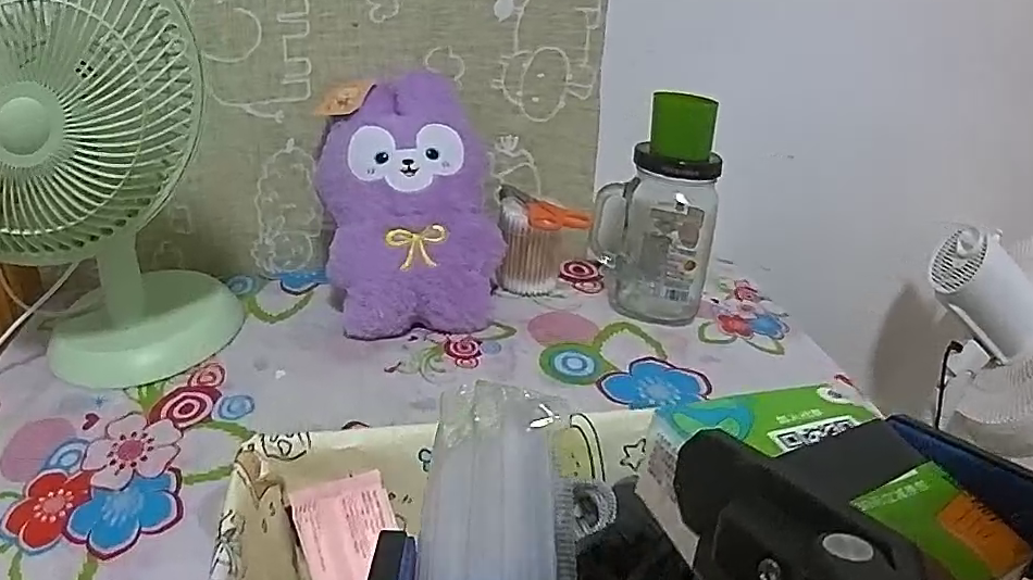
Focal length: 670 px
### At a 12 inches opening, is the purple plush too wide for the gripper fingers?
no

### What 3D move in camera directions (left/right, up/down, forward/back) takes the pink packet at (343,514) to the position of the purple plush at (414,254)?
0.5 inches right, then 5.8 inches up, then 9.2 inches forward

